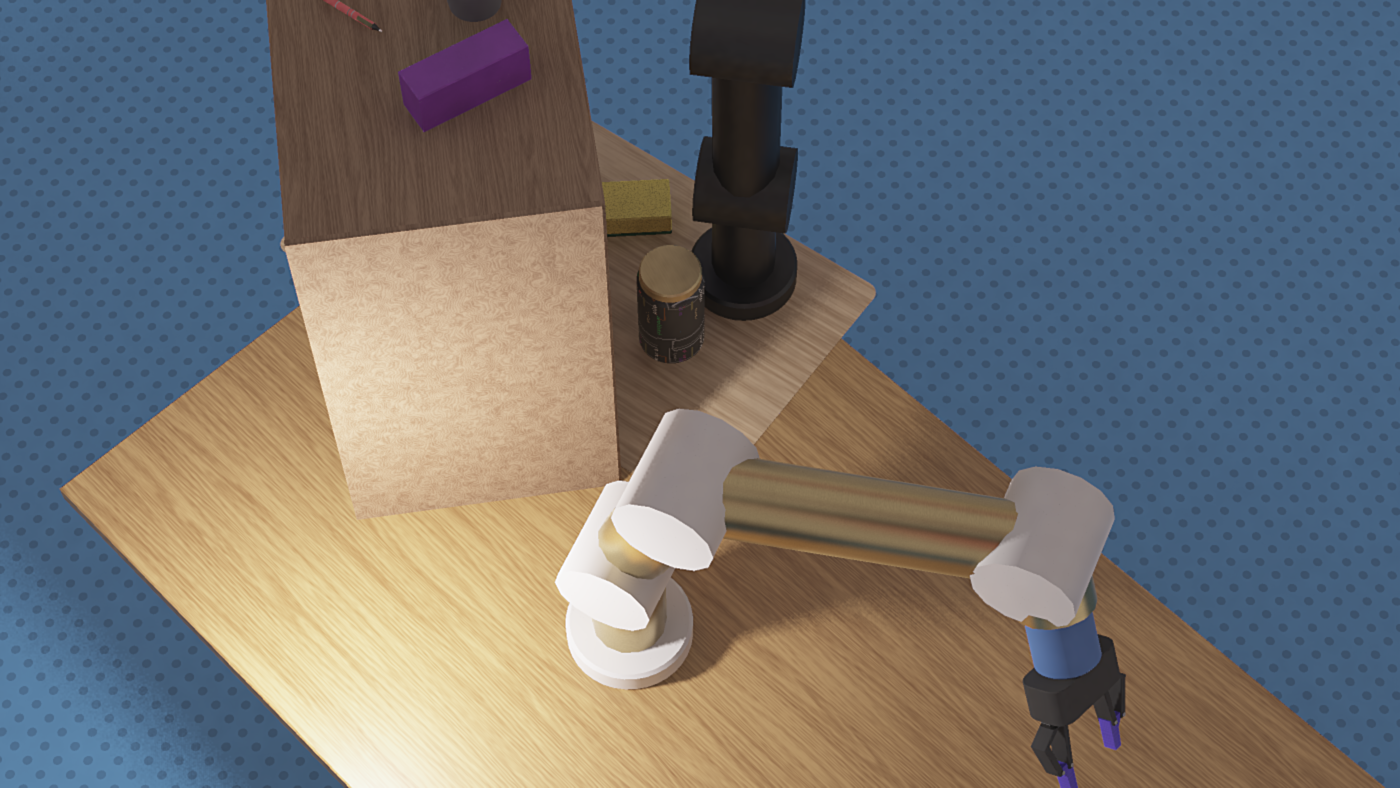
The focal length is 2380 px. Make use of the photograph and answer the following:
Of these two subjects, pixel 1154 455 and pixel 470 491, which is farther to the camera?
pixel 1154 455

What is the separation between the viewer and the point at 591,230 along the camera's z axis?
2334 mm

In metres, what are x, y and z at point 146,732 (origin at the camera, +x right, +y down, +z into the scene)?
(-0.777, 0.475, 3.336)

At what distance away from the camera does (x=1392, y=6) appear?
4015 mm

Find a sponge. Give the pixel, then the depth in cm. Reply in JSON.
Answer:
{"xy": [638, 207], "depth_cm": 293.9}

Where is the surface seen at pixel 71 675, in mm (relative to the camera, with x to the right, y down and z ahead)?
(-894, 401, 3381)

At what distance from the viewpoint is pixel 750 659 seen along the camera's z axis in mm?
2665

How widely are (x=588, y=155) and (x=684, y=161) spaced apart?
1523 millimetres

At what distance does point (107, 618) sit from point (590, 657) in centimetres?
108.5

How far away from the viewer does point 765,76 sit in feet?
8.16

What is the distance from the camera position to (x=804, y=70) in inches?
155.30

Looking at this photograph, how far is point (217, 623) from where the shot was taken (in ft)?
8.82

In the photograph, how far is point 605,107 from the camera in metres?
3.90

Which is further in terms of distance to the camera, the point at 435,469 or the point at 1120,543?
the point at 1120,543

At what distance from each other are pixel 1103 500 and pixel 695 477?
0.40m

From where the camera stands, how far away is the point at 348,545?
2739mm

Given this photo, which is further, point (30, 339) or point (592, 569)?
point (30, 339)

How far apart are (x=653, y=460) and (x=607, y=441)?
395mm

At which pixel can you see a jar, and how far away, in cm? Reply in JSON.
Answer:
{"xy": [670, 304], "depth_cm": 275.3}
